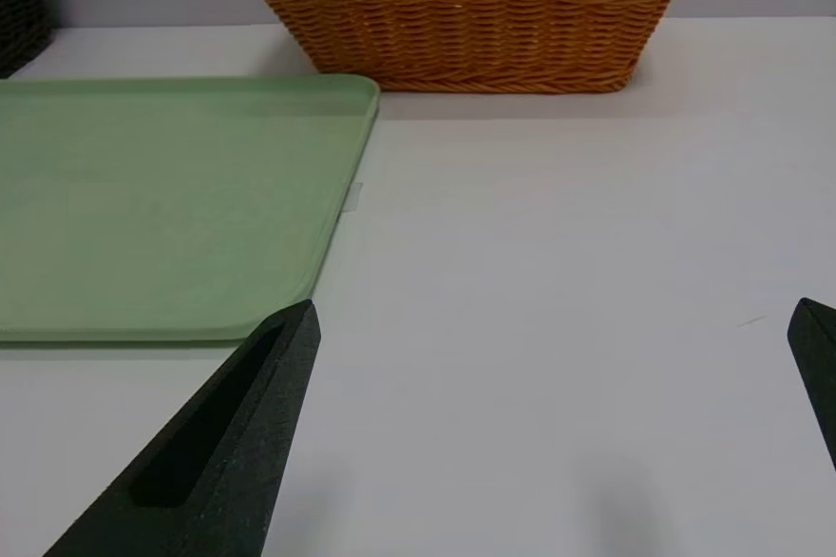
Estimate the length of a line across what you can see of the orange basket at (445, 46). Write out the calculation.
Actual size ≈ 23.1 cm
Edge pixels: (301, 46), (643, 46)
Size in the image = 643 - 301 = 342 px
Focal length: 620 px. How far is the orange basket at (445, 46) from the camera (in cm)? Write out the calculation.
Distance from the camera = focal length · actual size / size in the image = 620 · 23.1 / 342 = 41.9 cm
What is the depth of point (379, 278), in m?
0.294
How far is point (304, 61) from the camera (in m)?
0.495
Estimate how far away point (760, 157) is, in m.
0.368
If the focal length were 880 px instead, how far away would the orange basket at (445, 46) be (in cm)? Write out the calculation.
Distance from the camera = focal length · actual size / size in the image = 880 · 23.1 / 342 = 59.4 cm
